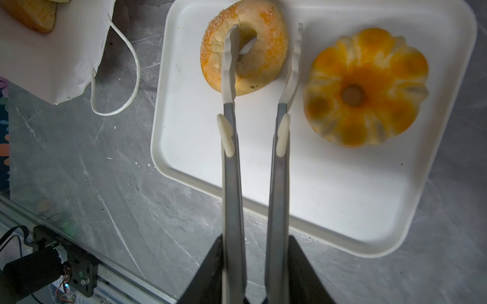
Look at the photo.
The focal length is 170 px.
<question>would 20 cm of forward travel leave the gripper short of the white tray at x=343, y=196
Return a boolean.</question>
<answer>false</answer>
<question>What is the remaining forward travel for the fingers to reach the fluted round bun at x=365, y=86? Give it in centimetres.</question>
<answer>~8.9 cm</answer>
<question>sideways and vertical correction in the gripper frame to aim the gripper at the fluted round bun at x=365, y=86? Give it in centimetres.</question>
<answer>9.5 cm right; 6.5 cm up</answer>
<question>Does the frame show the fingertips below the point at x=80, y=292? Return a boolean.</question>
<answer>false</answer>
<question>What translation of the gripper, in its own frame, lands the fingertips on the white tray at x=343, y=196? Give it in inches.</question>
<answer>3.6 in right; 1.4 in down; 2.9 in forward</answer>
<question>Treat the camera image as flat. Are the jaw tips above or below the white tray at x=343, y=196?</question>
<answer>below</answer>
